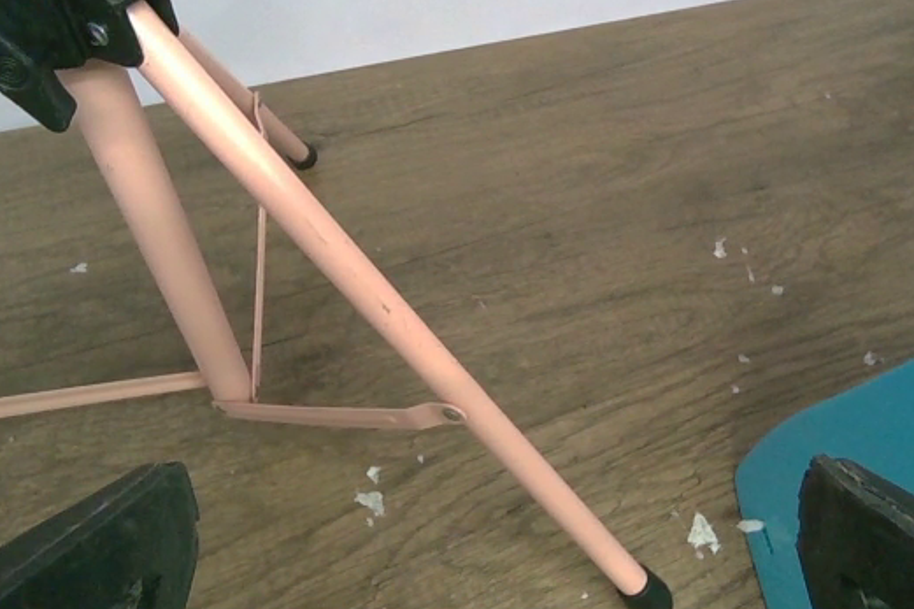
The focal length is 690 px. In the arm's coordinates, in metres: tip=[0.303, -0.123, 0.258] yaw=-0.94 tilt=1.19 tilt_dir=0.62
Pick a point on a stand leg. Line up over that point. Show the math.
Stand leg: at (109, 113)
Spot straight below the gripper: below the image
Gap right in the image ≈ -0.113 m
Gap up in the image ≈ 0.128 m
Image right, in the arm's axes = (cos(yaw), sin(yaw)) = (cos(-0.94), sin(-0.94)) = (0.590, -0.808)
Image up, in the arm's axes = (-sin(yaw), cos(yaw)) = (0.808, 0.590)
Move = gap right × image right + gap up × image up = -0.113 × (0.590, -0.808) + 0.128 × (0.808, 0.590) = (0.037, 0.167) m
Goal = tip + move = (0.303, -0.123) + (0.037, 0.167) = (0.340, 0.044) m
Distance to move = √(0.037² + 0.167²) = 0.171 m
Lined up before the move (within 0.02 m)? 0.171 ≥ 0.02, so no
